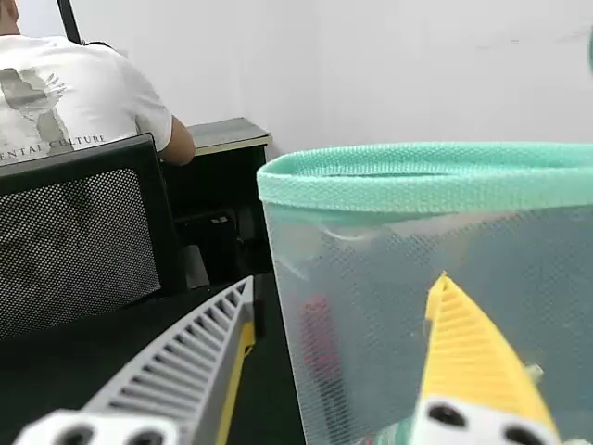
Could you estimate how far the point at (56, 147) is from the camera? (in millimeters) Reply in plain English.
Looking through the camera, the point at (56, 147) is about 605 mm away.
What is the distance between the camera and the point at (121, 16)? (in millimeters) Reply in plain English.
From the lens, the point at (121, 16) is about 1783 mm away.
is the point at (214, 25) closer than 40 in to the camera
No
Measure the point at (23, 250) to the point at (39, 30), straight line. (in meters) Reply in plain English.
The distance of the point at (23, 250) from the point at (39, 30) is about 1.658 m.
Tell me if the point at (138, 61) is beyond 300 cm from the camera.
No
